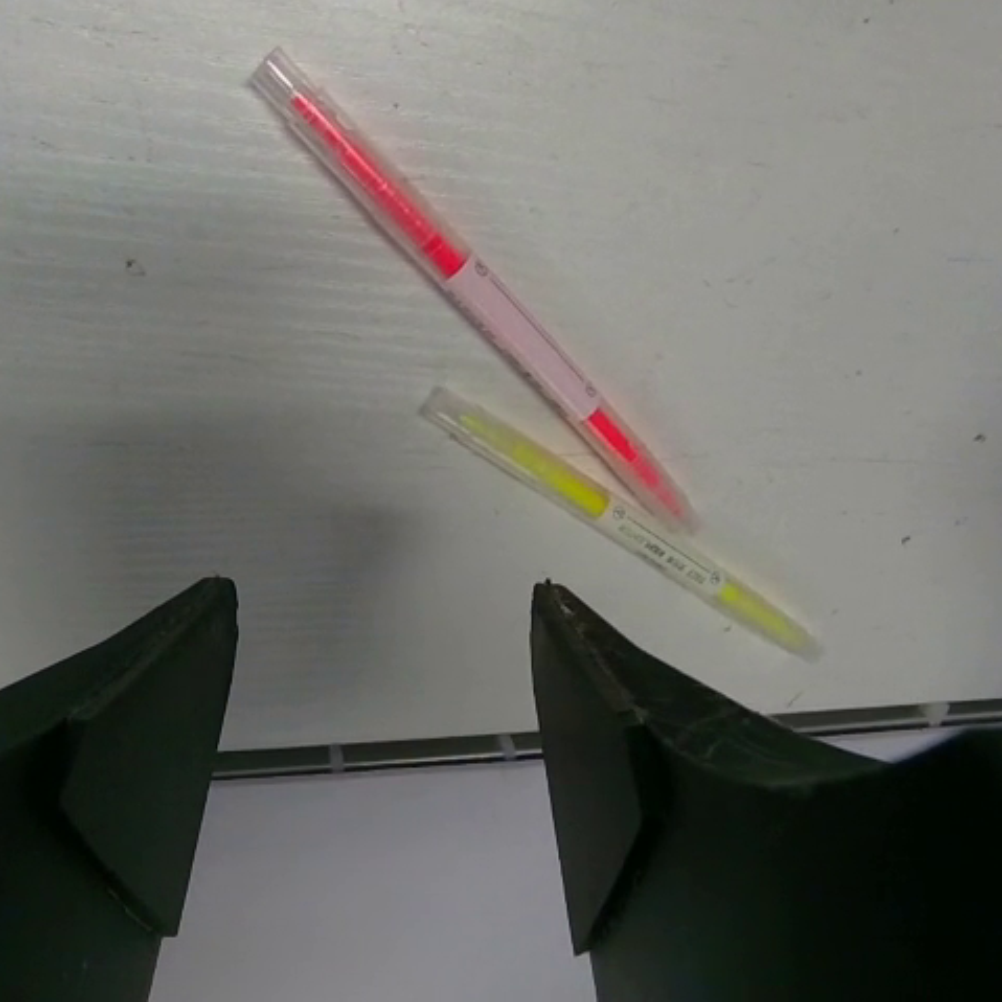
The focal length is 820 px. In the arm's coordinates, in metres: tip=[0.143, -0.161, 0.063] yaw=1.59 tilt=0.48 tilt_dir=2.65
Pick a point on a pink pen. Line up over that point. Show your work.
Pink pen: pixel (310, 114)
Going straight down, the gripper lands at: (331, 476)
Offset right in the picture ≈ -0.001 m
Offset up in the picture ≈ 0.079 m
Picture right, in the arm's axes = (cos(yaw), sin(yaw)) = (cos(1.59), sin(1.59)) = (-0.019, 1.000)
Picture up, in the arm's axes = (-sin(yaw), cos(yaw)) = (-1.000, -0.019)
Move = offset right × picture right + offset up × picture up = -0.001 × (-0.019, 1.000) + 0.079 × (-1.000, -0.019) = (-0.079, -0.003) m
Goal = tip + move = (0.143, -0.161) + (-0.079, -0.003) = (0.064, -0.164) m
Distance to move = √((-0.079)² + (-0.003)²) = 0.079 m
Lined up to begin with (within 0.02 m)? 0.079 ≥ 0.02, so no
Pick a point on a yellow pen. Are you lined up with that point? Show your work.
Yellow pen: pixel (473, 425)
Going straight down, the gripper lands at: (331, 476)
Offset right in the picture ≈ 0.034 m
Offset up in the picture ≈ 0.011 m
Picture right, in the arm's axes = (cos(yaw), sin(yaw)) = (cos(1.59), sin(1.59)) = (-0.019, 1.000)
Picture up, in the arm's axes = (-sin(yaw), cos(yaw)) = (-1.000, -0.019)
Move = offset right × picture right + offset up × picture up = 0.034 × (-0.019, 1.000) + 0.011 × (-1.000, -0.019) = (-0.012, 0.034) m
Goal = tip + move = (0.143, -0.161) + (-0.012, 0.034) = (0.131, -0.127) m
Distance to move = √((-0.012)² + 0.034²) = 0.036 m
Lined up (within 0.02 m)? 0.036 ≥ 0.02, so no
